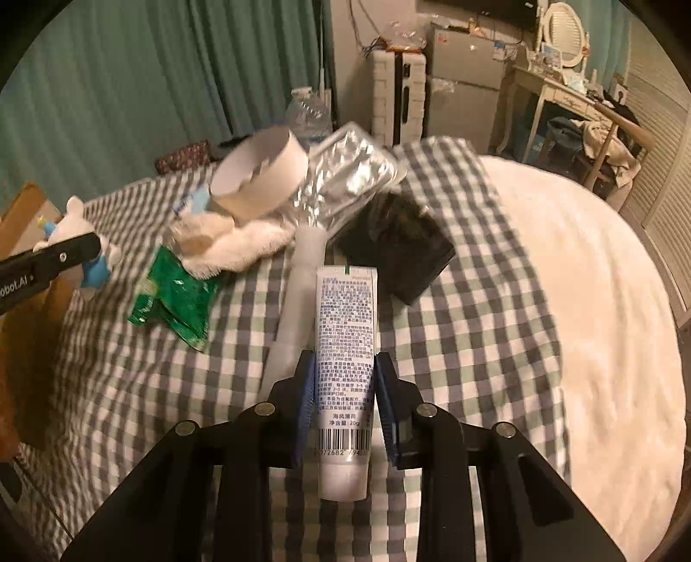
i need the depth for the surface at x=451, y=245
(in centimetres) 14.4
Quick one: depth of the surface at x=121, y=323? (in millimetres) 167
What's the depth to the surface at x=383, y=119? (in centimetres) 113.2
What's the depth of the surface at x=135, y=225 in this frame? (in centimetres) 23.4
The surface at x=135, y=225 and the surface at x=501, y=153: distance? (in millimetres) 1881
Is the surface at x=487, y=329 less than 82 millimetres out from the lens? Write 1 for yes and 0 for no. 0
